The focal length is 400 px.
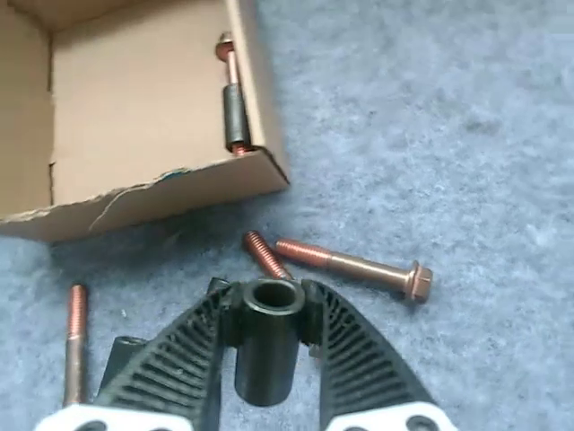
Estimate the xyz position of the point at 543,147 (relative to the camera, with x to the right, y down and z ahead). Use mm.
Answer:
(115, -32, 189)

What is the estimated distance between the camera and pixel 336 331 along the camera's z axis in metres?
0.102

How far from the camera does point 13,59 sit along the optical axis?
0.236 meters

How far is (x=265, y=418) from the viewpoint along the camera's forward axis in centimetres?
18.7

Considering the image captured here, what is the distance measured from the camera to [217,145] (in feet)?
0.744

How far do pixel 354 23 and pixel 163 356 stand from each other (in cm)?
20.6

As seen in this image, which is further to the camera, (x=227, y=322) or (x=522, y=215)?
(x=522, y=215)

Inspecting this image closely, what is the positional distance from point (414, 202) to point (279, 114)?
8.8cm

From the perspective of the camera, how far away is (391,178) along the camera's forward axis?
7.95 inches

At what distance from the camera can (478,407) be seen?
0.556ft

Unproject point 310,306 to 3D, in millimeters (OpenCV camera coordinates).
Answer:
(4, 25, 113)

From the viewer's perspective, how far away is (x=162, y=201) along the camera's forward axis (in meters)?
0.197

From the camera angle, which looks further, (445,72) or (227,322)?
(445,72)

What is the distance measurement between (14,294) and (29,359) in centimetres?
3.9

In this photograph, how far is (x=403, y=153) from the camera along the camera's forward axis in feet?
0.668

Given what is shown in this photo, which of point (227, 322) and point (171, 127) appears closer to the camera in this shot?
point (227, 322)

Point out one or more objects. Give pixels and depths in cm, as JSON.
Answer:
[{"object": "black sleeve", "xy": [265, 346], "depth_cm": 11.2}]

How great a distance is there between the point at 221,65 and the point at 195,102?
0.027m
